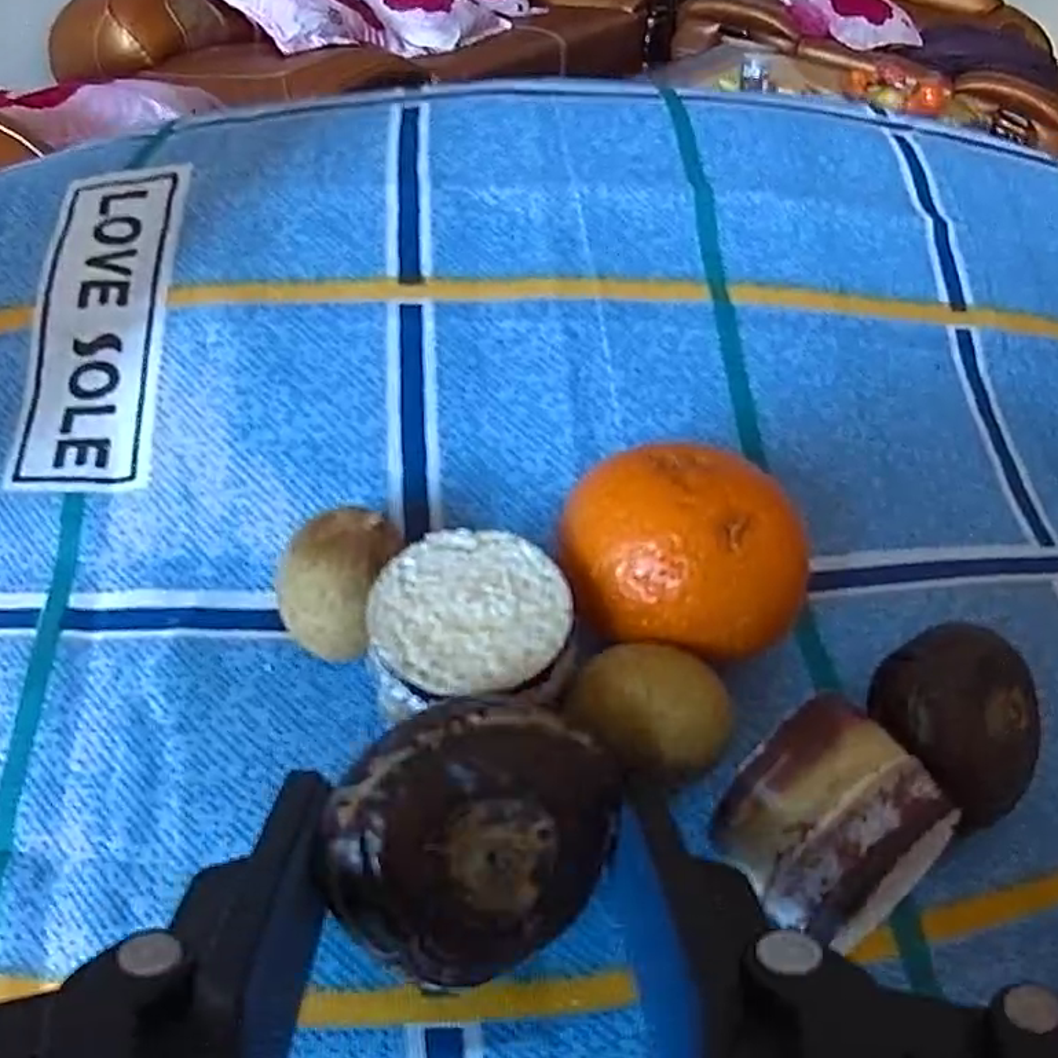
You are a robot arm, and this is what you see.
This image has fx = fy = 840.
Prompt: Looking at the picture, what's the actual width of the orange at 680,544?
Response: ~1.8 inches

